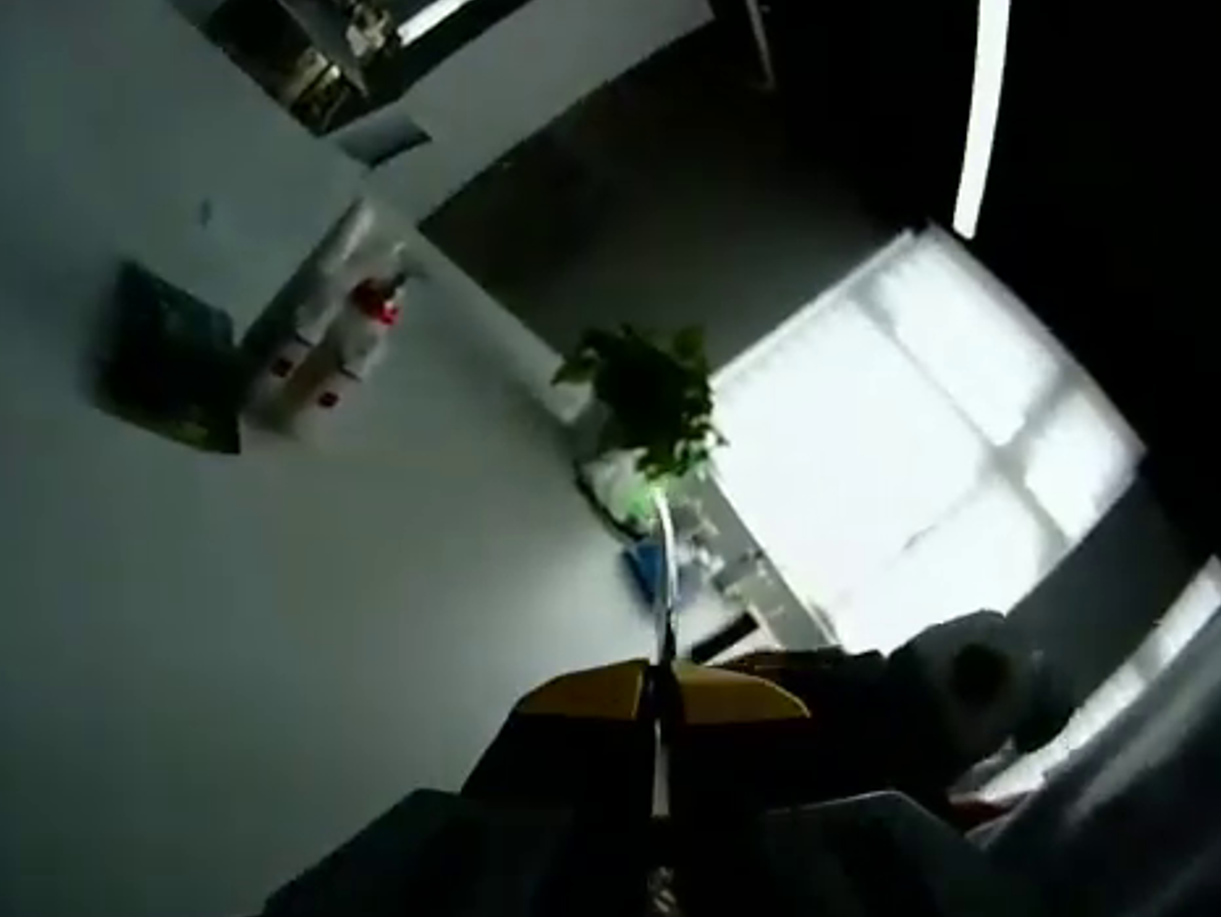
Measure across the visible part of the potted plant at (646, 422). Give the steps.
True span ≈ 28.1 cm
Endpoints: (587, 438), (711, 406)
Span in the image = √((711 − 587)² + (438 − 406)²) = 128 px
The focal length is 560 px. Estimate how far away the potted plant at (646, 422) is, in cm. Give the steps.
Depth = focal length × true span ÷ span in the image = 560 × 28.1 ÷ 128 = 122.9 cm
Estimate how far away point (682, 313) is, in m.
2.866
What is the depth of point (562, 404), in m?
1.385
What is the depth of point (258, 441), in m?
0.330
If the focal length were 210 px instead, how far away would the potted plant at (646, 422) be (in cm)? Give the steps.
Depth = focal length × true span ÷ span in the image = 210 × 28.1 ÷ 128 = 46.1 cm
